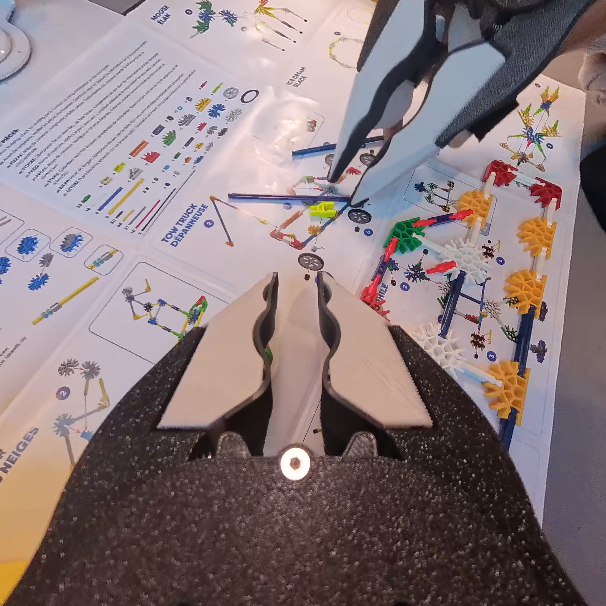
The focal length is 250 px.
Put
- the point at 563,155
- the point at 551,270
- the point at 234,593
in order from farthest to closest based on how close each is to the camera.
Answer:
the point at 563,155 > the point at 551,270 > the point at 234,593

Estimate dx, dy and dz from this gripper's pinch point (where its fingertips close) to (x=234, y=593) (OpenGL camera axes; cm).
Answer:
(-1.0, -5.7, 11.5)

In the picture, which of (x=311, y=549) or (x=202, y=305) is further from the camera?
(x=202, y=305)

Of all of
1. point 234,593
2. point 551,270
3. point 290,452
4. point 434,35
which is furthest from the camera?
point 551,270

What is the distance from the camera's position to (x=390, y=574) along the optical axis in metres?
0.04

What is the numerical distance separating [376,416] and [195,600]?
0.154 feet

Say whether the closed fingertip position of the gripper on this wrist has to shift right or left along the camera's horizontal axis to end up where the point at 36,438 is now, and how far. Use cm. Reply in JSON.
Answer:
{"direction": "left", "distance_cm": 13.7}

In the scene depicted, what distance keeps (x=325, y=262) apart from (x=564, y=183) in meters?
0.24

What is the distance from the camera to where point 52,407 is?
0.14 metres

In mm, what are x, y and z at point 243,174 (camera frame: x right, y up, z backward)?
(-46, 101, -199)

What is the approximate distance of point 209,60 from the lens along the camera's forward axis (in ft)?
0.77

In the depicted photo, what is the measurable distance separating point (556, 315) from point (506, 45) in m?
0.17

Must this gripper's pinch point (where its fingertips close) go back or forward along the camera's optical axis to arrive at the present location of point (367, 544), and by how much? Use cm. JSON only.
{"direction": "back", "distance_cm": 11.1}

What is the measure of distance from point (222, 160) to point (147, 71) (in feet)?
0.38

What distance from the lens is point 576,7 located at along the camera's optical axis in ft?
0.34

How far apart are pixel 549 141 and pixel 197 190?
1.077 ft

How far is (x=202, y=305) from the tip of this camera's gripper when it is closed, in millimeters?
67

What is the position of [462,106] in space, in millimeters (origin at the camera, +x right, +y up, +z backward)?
(84, 103, -134)

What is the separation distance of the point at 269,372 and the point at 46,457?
14.2cm

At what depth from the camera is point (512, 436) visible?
0.507ft

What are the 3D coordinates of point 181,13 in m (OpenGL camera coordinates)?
(-0.118, 0.280, -0.246)

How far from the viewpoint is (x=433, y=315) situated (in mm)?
177

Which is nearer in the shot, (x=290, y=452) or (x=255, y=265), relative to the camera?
(x=290, y=452)

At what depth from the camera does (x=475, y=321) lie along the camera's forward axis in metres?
0.18

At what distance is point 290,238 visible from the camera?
0.609 ft

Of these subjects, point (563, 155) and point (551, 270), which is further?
point (563, 155)

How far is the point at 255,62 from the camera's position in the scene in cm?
24.0
